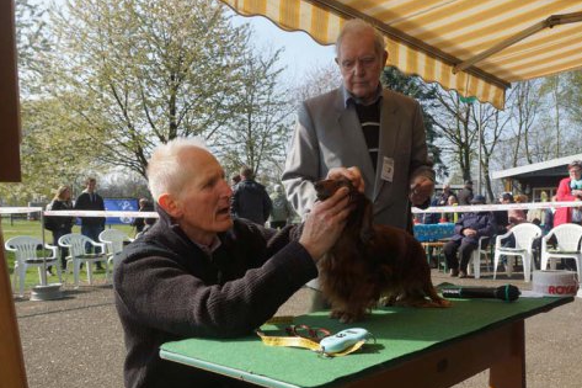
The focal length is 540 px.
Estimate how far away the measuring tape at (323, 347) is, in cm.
157.7
